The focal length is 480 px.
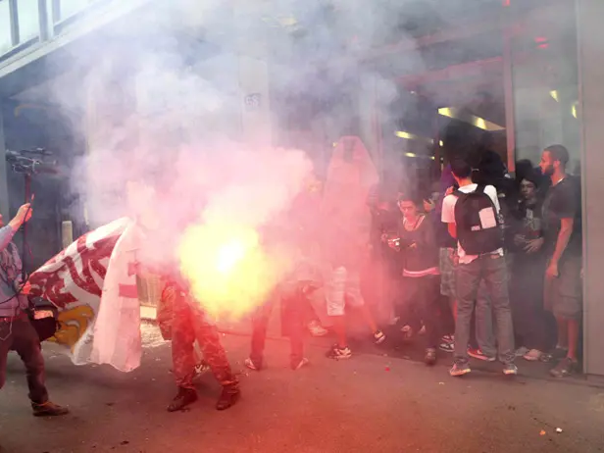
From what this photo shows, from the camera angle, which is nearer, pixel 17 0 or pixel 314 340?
pixel 314 340

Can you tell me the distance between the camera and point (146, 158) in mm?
4624

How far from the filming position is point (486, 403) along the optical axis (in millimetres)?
3216

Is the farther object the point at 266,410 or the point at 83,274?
the point at 83,274

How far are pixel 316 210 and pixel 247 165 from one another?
0.96 metres

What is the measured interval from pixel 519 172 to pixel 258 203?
2.53 m

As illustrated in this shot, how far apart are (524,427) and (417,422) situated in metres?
0.63

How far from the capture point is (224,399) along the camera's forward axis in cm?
337

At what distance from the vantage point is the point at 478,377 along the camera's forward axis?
3677mm

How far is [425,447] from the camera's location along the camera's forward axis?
106 inches

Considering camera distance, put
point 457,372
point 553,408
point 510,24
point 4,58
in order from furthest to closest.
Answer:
point 4,58
point 510,24
point 457,372
point 553,408

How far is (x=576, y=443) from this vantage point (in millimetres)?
2669

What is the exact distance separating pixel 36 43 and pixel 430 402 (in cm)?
664

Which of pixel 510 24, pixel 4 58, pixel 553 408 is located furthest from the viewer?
pixel 4 58

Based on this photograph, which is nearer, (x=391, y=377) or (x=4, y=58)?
(x=391, y=377)

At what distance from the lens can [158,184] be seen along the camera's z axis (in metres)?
3.90

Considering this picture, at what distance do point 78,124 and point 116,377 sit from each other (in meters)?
5.15

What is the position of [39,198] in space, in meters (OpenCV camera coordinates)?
(-4.77, -0.51, 8.67)

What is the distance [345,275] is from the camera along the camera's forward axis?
4491 mm

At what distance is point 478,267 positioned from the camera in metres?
3.71

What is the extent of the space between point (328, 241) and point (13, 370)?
3162mm

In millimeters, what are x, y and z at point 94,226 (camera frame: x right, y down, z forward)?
(-3034, -8, 6971)

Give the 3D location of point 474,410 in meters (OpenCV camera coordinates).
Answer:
(1.13, 1.21, 3.12)
